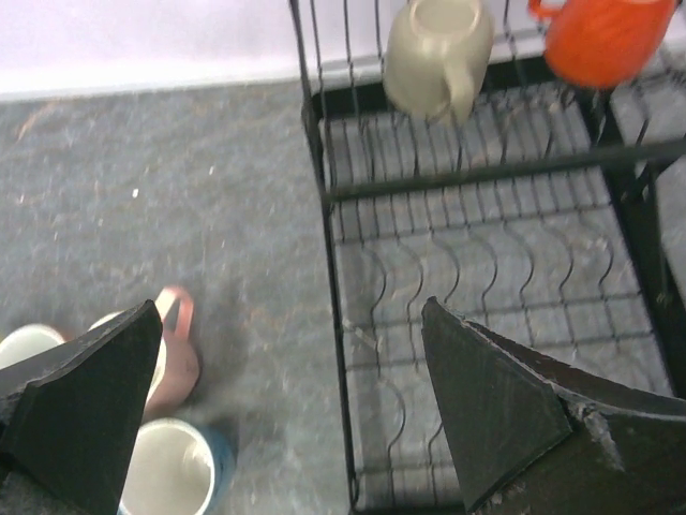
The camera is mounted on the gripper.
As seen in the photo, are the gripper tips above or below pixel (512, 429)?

Above

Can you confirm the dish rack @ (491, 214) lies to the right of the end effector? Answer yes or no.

Yes

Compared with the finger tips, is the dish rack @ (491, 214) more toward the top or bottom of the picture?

Top

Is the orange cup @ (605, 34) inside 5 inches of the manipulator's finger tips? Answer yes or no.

No

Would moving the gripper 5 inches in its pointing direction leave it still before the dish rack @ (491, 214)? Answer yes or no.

Yes

